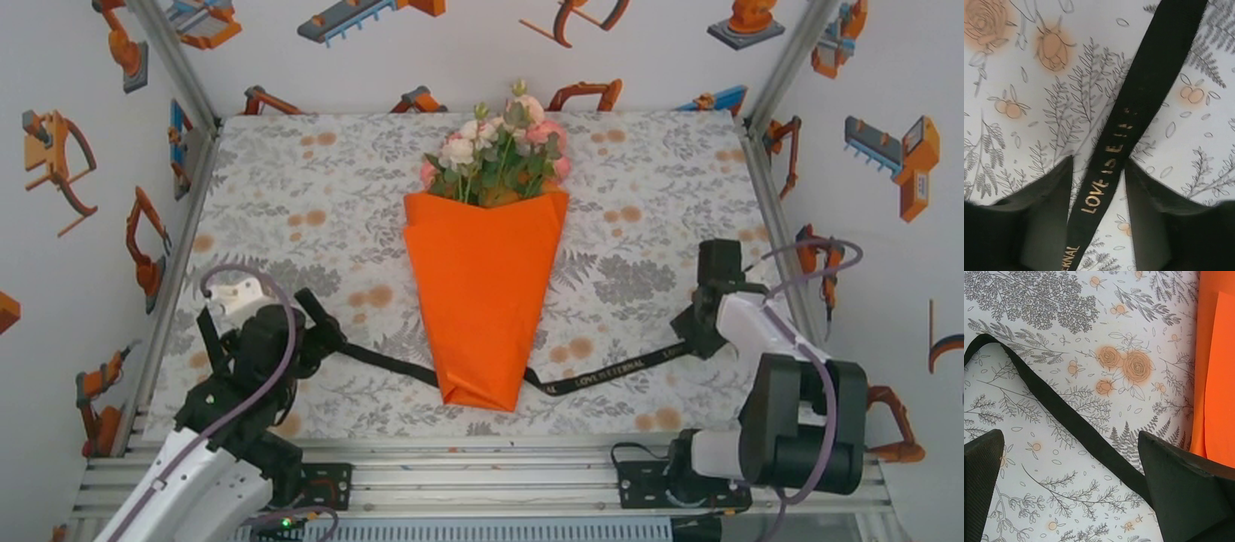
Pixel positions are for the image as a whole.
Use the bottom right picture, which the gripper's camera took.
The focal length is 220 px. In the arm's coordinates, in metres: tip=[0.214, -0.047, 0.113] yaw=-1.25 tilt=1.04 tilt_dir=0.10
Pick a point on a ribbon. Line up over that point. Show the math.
Ribbon: at (1054, 407)
Going straight down, the gripper lands at: (1039, 435)
Offset right in the image ≈ 0.015 m
Offset up in the image ≈ 0.031 m
Image right, in the arm's axes = (cos(yaw), sin(yaw)) = (cos(-1.25), sin(-1.25)) = (0.315, -0.949)
Image up, in the arm's axes = (-sin(yaw), cos(yaw)) = (0.949, 0.315)
Move = offset right · image right + offset up · image up = 0.015 · (0.315, -0.949) + 0.031 · (0.949, 0.315) = (0.034, -0.004) m
Goal = tip + move = (0.214, -0.047) + (0.034, -0.004) = (0.248, -0.051) m
Length of the move = √(0.034² + (-0.004)²) = 0.034 m
Lined up to begin with (within 0.02 m)? 0.034 ≥ 0.02, so no
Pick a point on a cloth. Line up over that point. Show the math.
Cloth: at (1059, 317)
Going straight down, the gripper lands at: (1039, 435)
Offset right in the image ≈ 0.021 m
Offset up in the image ≈ 0.139 m
Image right, in the arm's axes = (cos(yaw), sin(yaw)) = (cos(-1.25), sin(-1.25)) = (0.315, -0.949)
Image up, in the arm's axes = (-sin(yaw), cos(yaw)) = (0.949, 0.315)
Move = offset right · image right + offset up · image up = 0.021 · (0.315, -0.949) + 0.139 · (0.949, 0.315) = (0.139, 0.024) m
Goal = tip + move = (0.214, -0.047) + (0.139, 0.024) = (0.353, -0.023) m
Length of the move = √(0.139² + 0.024²) = 0.141 m
Lined up to begin with (within 0.02 m)? 0.141 ≥ 0.02, so no
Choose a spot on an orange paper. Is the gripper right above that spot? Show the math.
Orange paper: at (1228, 384)
Going straight down, the gripper lands at: (1039, 435)
Offset right in the image ≈ 0.230 m
Offset up in the image ≈ 0.063 m
Image right, in the arm's axes = (cos(yaw), sin(yaw)) = (cos(-1.25), sin(-1.25)) = (0.315, -0.949)
Image up, in the arm's axes = (-sin(yaw), cos(yaw)) = (0.949, 0.315)
Move = offset right · image right + offset up · image up = 0.230 · (0.315, -0.949) + 0.063 · (0.949, 0.315) = (0.132, -0.198) m
Goal = tip + move = (0.214, -0.047) + (0.132, -0.198) = (0.346, -0.245) m
Length of the move = √(0.132² + (-0.198)²) = 0.238 m
Lined up (within 0.02 m)? 0.238 ≥ 0.02, so no
